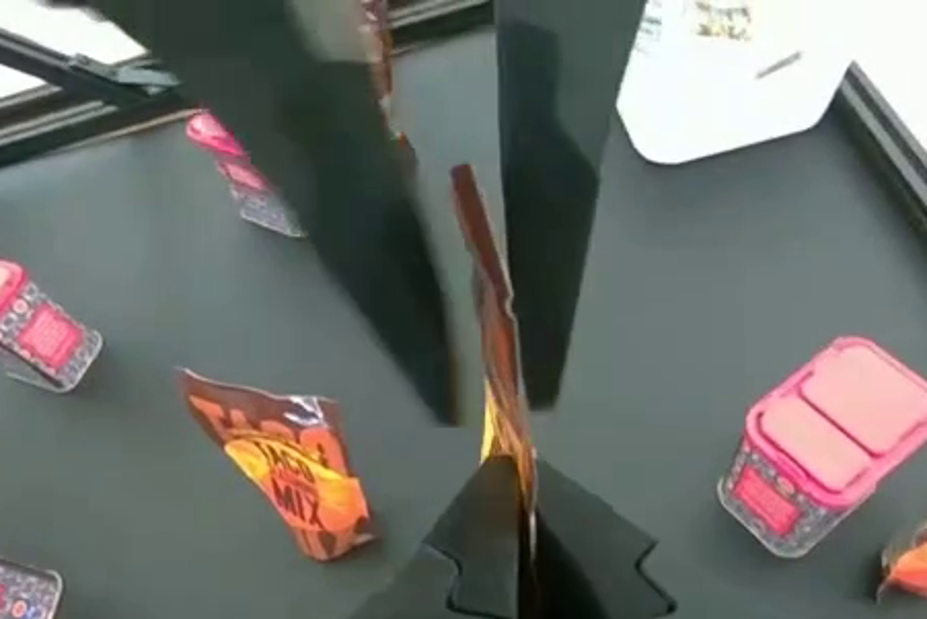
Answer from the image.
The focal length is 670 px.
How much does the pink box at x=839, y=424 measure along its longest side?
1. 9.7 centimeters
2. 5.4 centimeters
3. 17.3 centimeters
1.
